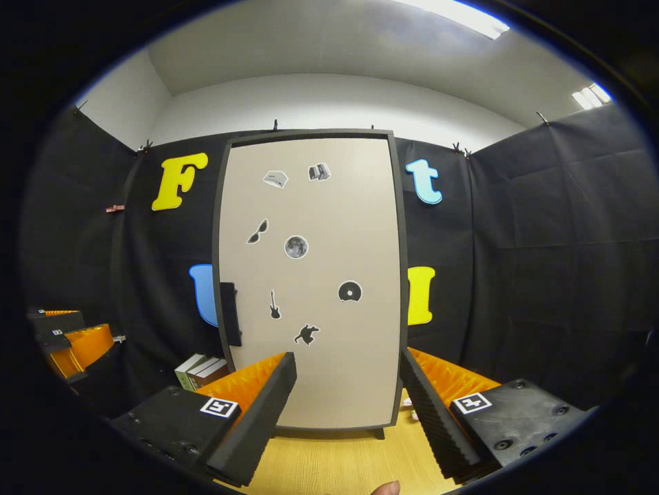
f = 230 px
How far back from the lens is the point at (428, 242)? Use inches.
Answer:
about 35.6 in
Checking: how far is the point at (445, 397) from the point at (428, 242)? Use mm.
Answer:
about 919 mm
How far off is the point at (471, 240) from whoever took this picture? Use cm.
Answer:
about 93.5 cm
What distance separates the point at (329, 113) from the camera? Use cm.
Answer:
about 107.7 cm
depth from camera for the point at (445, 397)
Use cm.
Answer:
about 7.5 cm
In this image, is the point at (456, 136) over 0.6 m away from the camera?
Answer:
yes
